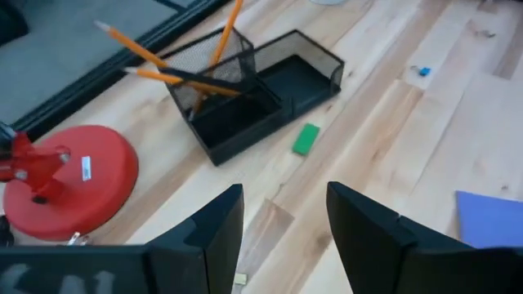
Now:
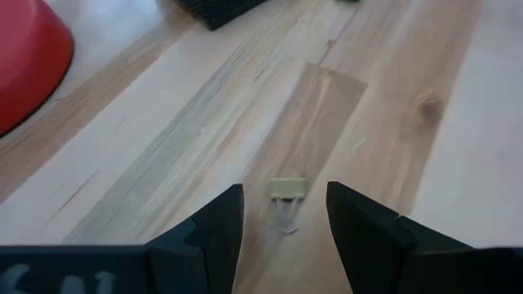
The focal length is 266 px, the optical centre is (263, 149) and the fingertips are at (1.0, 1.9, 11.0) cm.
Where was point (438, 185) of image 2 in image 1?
[312, 287]
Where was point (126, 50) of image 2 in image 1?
[166, 174]
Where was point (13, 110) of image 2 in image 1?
[109, 213]
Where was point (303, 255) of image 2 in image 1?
out of view
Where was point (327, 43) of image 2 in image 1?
[279, 186]
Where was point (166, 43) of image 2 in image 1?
[189, 172]
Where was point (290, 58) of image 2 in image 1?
[257, 193]
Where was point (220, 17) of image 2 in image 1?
[221, 157]
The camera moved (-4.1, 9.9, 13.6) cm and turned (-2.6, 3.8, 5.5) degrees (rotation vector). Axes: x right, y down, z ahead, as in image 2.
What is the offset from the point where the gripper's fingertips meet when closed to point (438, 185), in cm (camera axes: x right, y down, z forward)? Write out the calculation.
Match in image 1: (312, 287)
Lens distortion: small
With the camera's turn undone = (312, 287) rotated by (2.6, -3.8, -5.5) degrees = (305, 266)
Parallax in x = 305 − 438 = -133 px
Pixels from centre = 305 − 263 = 42 px
Depth = (focal length × move right − pixels from centre × move ahead) ÷ parallax = (266 × (-4.1) − 42 × 13.6) ÷ (-133) = (-1090.6 − 571.2) ÷ (-133) = -1661.8 ÷ (-133) = 12.5 cm
Right of the camera = (x − centre x) × depth ÷ focal length = (438 − 263) × 12.5 ÷ 266 = 8.2 cm
Down from the camera = (y − centre y) × depth ÷ focal length = (185 − 149) × 12.5 ÷ 266 = 1.7 cm
From the fingertips = (right, down, depth) − fingertips = (8.2, 1.7, 12.5) − (1.0, 1.9, 11.0) = (7.2, -0.2, 1.5) cm
Between the fingers? no
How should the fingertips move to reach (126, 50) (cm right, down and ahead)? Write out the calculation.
Match in image 1: (166, 174)
Lens distortion: small
With the camera's turn undone = (166, 174) rotated by (2.6, -3.8, -5.5) degrees = (148, 173)
Parallax in y = 173 − 50 = 123 px
Pixels from centre = 173 − 149 = 24 px
Depth = (focal length × move down − pixels from centre × move ahead) ÷ parallax = (266 × 9.9 − 24 × 13.6) ÷ 123 = (2633.4 − 326.4) ÷ 123 = 2307 ÷ 123 = 18.8 cm
Right of the camera ≈ -9.9 cm
Down from the camera ≈ -7.1 cm
From the fingertips = (right, down, depth) − fingertips = (-9.9, -7.1, 18.8) − (1.0, 1.9, 11.0) = (-10.9, -9.0, 7.8) cm
Between the fingers? no
